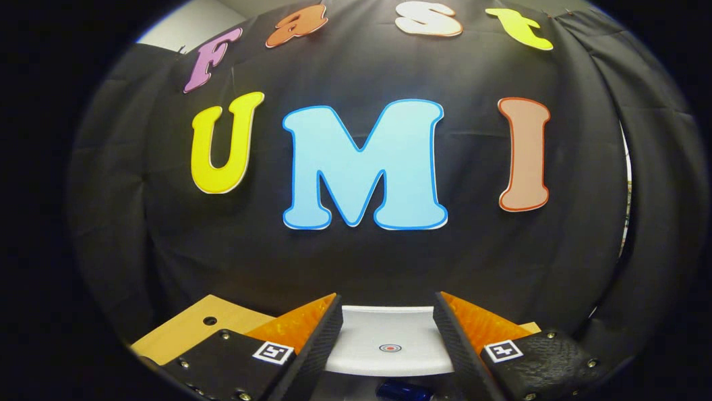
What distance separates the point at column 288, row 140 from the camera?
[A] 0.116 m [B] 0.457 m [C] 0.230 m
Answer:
[B] 0.457 m
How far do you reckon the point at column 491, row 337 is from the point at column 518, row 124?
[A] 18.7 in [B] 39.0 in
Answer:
[A] 18.7 in
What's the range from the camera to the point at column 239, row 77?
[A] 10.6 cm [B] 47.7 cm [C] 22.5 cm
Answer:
[B] 47.7 cm
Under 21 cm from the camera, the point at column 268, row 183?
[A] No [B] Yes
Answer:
[A] No
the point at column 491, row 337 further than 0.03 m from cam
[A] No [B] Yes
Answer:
[B] Yes
